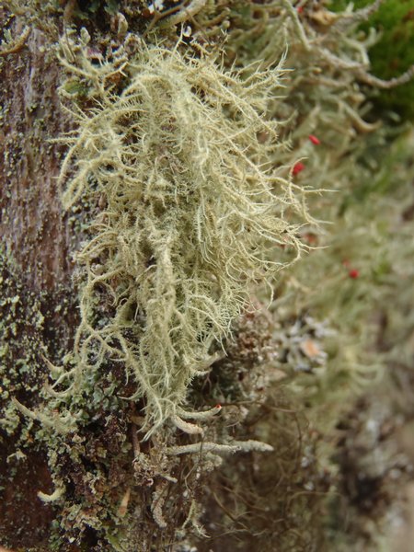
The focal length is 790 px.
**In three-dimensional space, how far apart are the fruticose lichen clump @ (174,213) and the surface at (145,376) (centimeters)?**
2.4 cm.

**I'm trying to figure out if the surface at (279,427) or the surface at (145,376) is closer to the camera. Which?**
The surface at (145,376).

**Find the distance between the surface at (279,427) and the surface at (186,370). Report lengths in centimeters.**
3.3 cm.

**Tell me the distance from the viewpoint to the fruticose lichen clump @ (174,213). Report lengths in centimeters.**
11.4 cm.

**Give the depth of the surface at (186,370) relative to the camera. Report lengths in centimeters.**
11.4 cm.

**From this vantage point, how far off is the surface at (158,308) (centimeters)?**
11.0 cm.

